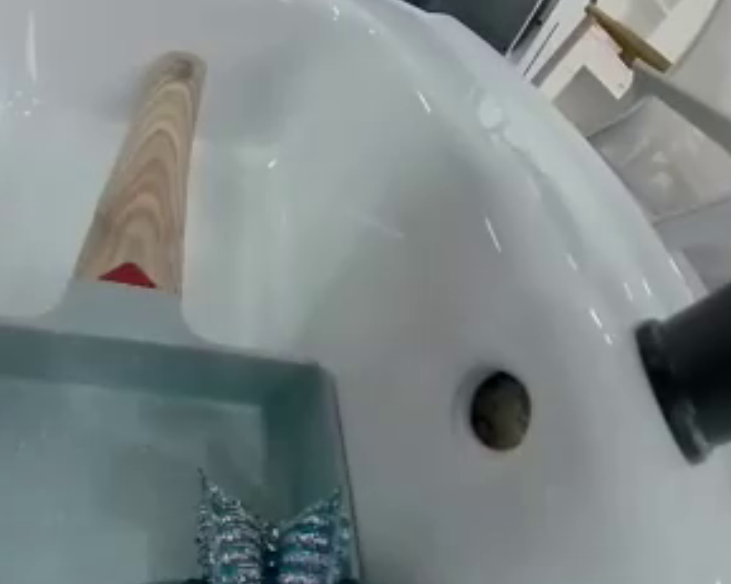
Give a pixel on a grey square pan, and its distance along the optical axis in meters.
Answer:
(54, 494), 0.092 meters

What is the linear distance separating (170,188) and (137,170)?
1.6 centimetres

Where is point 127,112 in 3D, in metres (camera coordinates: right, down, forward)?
(-0.131, -0.114, 0.199)

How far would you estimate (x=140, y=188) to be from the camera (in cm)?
13.5

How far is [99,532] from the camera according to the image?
9.3 centimetres

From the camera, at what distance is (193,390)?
0.135 metres

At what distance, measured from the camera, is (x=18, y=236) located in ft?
0.444

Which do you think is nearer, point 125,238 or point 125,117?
point 125,238

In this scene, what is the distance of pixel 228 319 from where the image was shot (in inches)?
6.70

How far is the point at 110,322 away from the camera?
110 millimetres

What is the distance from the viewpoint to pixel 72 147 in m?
0.175

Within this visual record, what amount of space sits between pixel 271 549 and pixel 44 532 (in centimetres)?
8.7

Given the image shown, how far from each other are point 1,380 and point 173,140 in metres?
0.123

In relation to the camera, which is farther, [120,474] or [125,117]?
[125,117]

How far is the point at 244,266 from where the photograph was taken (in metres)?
0.190

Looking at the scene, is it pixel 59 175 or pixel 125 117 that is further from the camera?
pixel 125 117

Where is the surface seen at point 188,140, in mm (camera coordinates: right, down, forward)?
(-76, -73, 165)

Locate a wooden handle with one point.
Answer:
(140,175)
